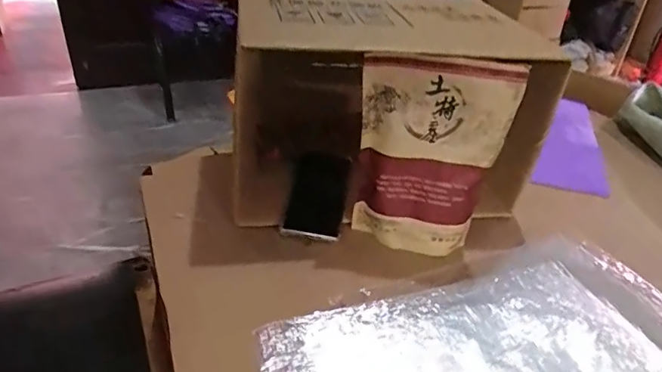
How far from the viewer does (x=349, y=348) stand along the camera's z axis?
1.585ft

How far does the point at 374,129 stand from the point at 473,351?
0.27 metres

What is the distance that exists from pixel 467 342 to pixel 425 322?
1.86 inches

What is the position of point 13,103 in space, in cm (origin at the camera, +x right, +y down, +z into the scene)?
(-124.5, -32.2, 188.3)

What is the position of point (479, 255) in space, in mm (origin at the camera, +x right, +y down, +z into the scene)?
(196, 92, 634)

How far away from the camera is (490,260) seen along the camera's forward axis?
2.071ft

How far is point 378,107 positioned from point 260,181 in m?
0.25

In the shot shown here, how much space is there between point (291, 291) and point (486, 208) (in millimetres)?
298

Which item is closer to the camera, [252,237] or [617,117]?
[252,237]

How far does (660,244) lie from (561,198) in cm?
25.1

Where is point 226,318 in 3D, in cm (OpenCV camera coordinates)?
(-11.8, 15.0, 54.2)

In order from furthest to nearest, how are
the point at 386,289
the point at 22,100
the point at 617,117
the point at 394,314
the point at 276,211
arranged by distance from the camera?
the point at 22,100 → the point at 617,117 → the point at 276,211 → the point at 386,289 → the point at 394,314

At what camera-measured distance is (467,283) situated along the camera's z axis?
0.58 meters

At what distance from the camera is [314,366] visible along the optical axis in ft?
1.51

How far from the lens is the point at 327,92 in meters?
0.83

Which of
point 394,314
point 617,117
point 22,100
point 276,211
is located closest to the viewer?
point 394,314

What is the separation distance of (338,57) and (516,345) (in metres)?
0.52

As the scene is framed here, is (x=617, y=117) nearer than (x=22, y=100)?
Yes

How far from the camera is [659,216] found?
1093mm

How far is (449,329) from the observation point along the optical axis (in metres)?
0.51

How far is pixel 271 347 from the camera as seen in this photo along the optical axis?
481mm

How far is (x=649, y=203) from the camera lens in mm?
1094

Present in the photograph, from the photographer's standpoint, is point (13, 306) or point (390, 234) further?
point (13, 306)
